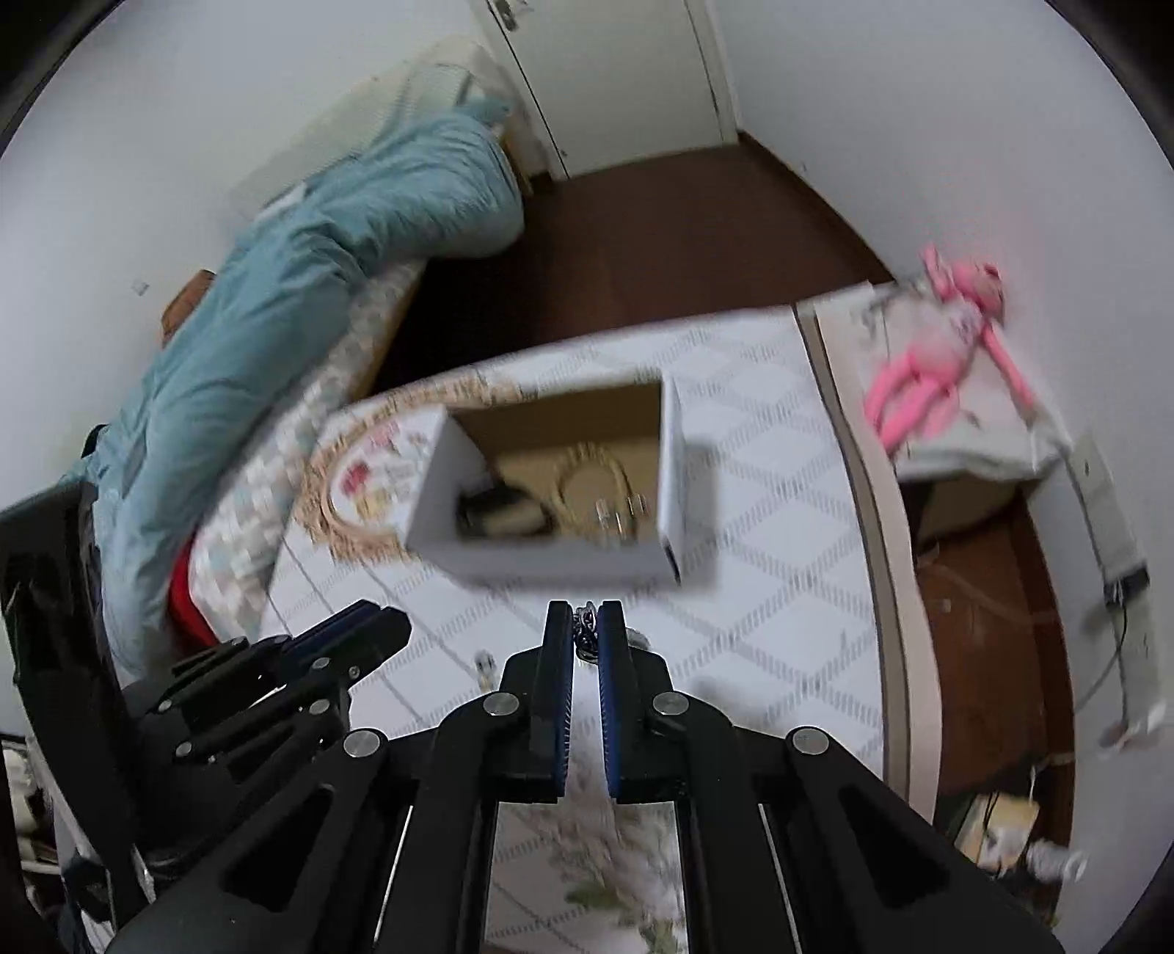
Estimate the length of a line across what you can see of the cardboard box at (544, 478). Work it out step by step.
Physical size ≈ 13.3 cm
Edges: (543, 581), (545, 394)
Size in the image = sqrt((545 - 543)^2 + (581 - 394)^2) = 187 px
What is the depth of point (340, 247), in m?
0.607
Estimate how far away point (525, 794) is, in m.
0.066
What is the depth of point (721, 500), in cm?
30.9
